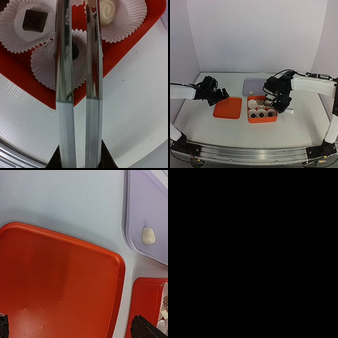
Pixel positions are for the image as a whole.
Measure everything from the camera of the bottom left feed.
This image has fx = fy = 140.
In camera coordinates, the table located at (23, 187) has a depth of 15.0 cm.
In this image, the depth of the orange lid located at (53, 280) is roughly 16.4 cm.
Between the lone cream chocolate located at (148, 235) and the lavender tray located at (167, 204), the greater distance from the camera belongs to the lavender tray.
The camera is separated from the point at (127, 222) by 23.2 cm.
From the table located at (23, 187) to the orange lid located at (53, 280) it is 11.9 cm.
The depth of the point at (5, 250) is 13.7 cm.
